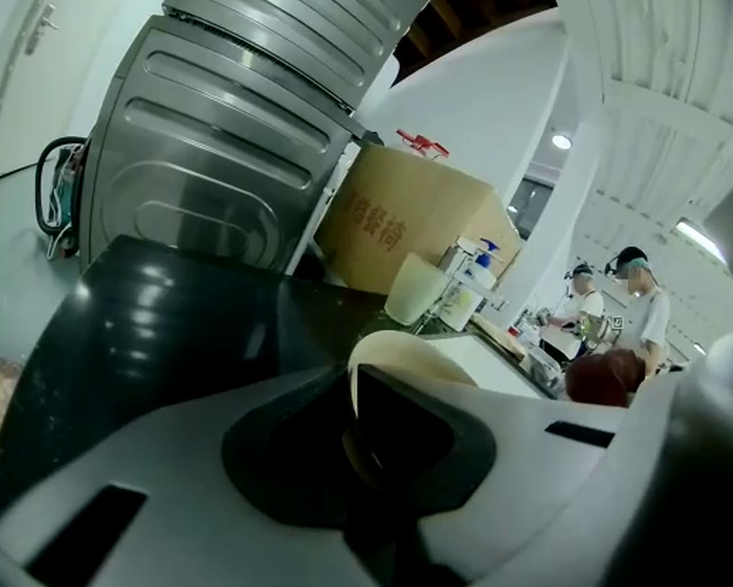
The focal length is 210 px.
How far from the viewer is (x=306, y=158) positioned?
40.5 centimetres

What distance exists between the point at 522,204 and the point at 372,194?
5973mm

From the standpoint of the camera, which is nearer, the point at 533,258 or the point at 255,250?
the point at 255,250

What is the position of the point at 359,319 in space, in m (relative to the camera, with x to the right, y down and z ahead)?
(-0.009, 0.035, 0.283)

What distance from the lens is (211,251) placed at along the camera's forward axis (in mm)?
414

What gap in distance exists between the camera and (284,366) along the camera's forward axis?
0.514ft

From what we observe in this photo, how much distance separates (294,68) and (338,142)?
0.189 m

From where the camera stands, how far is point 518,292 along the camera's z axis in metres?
1.510

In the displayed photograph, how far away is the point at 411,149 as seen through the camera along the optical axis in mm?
570

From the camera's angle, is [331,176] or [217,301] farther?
[331,176]

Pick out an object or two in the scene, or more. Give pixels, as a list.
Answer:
- bowl (390,348)

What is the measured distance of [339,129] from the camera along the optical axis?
399 millimetres

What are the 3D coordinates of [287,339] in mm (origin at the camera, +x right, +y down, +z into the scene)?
(-70, 42, 182)

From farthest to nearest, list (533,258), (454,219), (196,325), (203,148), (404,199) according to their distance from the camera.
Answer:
(533,258), (404,199), (454,219), (203,148), (196,325)

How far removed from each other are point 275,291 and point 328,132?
39.1 cm

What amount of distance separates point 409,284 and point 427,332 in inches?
4.46

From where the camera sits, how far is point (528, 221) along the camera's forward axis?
450.7cm

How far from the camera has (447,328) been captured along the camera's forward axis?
454 millimetres
